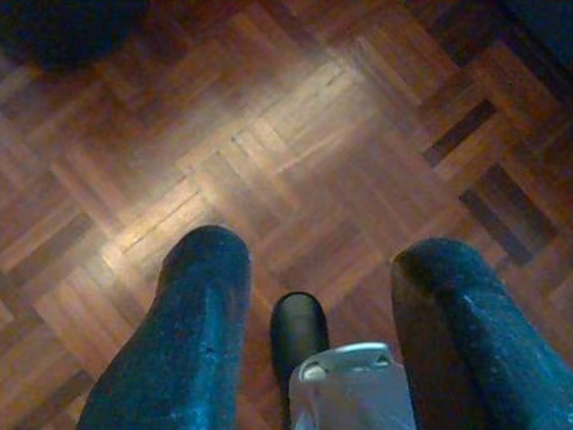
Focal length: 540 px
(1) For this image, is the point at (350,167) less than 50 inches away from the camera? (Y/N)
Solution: Y
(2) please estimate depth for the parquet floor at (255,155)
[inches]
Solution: Somewhere near 27.0 inches.
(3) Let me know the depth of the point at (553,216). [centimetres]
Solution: The camera is 69.8 centimetres from the point at (553,216).
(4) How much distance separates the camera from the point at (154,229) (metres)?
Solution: It's 0.661 metres away.
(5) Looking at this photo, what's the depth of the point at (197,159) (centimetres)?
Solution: I'd say 68.0 centimetres.
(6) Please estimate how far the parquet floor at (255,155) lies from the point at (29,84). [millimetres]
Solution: It's about 306 millimetres.
